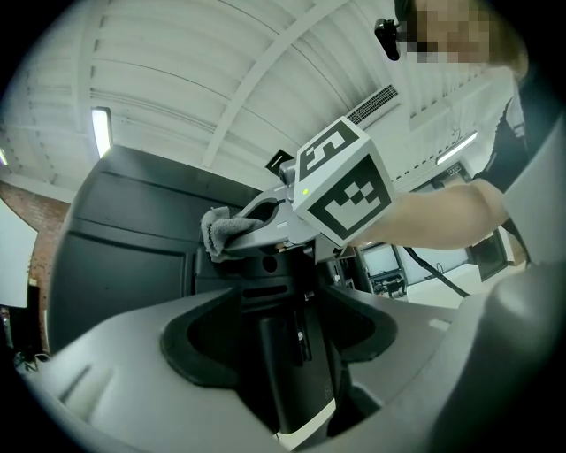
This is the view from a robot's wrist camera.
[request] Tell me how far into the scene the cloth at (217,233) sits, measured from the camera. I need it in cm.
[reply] 13.8 centimetres
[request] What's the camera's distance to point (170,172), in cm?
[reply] 26.1 centimetres
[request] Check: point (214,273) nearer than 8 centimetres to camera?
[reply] no
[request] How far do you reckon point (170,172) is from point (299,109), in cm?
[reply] 147.6 centimetres
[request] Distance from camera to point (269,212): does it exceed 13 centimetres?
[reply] yes
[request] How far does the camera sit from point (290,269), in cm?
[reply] 25.0 centimetres
